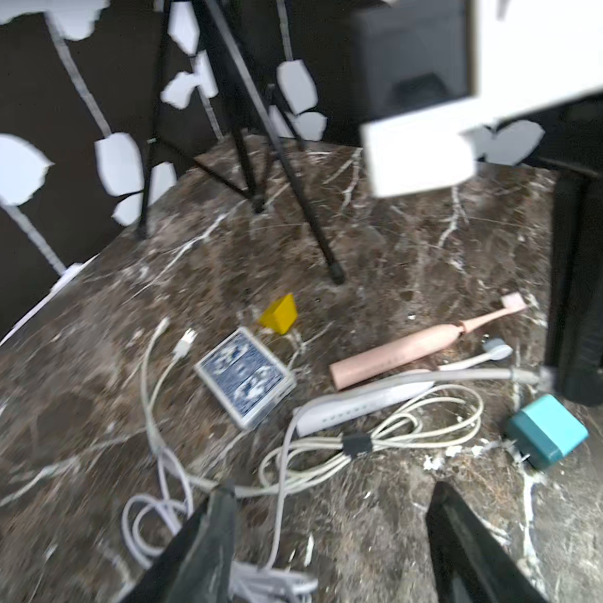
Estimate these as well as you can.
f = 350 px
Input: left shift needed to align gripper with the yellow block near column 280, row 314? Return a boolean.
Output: true
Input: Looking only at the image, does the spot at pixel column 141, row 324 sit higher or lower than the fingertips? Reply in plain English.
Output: In the image, the spot at pixel column 141, row 324 appears higher than the fingertips.
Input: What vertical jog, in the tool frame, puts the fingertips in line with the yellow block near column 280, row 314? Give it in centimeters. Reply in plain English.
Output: The gripper's vertical error to the yellow block near column 280, row 314, expressed in its own frame, is 9.8cm down.
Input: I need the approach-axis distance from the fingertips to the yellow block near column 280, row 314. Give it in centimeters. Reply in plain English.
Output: Projected onto the approach axis, the distance from the fingertips to the yellow block near column 280, row 314 comes to 27.2cm.
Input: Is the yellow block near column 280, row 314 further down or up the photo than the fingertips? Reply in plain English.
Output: In the photo, the yellow block near column 280, row 314 appears further up.
